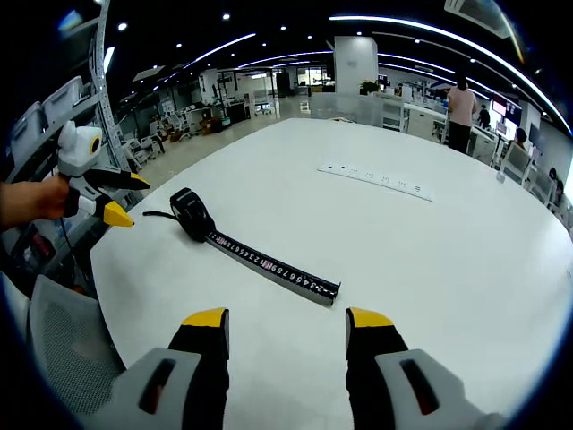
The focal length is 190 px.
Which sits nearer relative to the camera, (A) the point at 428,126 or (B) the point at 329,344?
(B) the point at 329,344

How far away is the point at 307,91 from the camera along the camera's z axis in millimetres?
5196

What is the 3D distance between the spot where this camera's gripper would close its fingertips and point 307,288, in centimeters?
9.8

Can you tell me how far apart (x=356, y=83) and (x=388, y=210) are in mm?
5703

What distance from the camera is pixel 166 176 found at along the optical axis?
8.408 feet

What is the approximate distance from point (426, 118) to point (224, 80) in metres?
5.77

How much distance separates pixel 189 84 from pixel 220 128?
2.80 meters

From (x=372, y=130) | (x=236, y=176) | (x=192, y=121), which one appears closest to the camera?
(x=236, y=176)

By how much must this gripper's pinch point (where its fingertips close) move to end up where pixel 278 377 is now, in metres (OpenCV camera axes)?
(-0.016, 0.104, 0.025)

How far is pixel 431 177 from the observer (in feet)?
1.38

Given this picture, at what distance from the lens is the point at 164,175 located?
8.699ft

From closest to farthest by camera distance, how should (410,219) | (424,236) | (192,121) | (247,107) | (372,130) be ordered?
1. (424,236)
2. (410,219)
3. (372,130)
4. (192,121)
5. (247,107)

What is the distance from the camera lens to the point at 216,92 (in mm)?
4323

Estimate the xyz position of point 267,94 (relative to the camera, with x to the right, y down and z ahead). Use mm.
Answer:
(-709, -3984, 4998)

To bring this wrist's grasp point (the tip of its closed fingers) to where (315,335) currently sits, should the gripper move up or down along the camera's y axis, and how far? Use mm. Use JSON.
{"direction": "down", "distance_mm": 68}

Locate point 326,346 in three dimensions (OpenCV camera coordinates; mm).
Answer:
(40, 139, 175)

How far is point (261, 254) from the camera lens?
10.40 inches

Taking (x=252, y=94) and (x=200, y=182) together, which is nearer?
(x=200, y=182)

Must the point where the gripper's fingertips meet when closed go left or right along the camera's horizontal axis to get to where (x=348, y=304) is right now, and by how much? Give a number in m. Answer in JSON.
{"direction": "right", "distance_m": 0.068}

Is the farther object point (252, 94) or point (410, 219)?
point (252, 94)

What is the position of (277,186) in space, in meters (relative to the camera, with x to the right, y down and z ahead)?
(-0.026, -0.077, 0.422)

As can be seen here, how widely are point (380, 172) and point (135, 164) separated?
4.62 m

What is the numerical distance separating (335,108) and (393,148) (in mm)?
538

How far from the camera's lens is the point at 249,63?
463.0 cm

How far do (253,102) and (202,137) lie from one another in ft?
6.70

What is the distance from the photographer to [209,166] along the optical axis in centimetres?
57.0

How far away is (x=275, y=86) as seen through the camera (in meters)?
5.08
